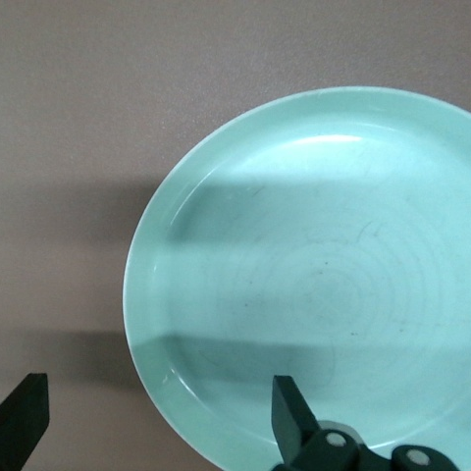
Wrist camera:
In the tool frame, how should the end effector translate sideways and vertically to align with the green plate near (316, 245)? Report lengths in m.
right: 0.070 m, up: 0.059 m
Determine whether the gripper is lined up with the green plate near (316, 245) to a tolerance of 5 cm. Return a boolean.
false
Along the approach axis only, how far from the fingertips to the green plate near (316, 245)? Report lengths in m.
0.013 m
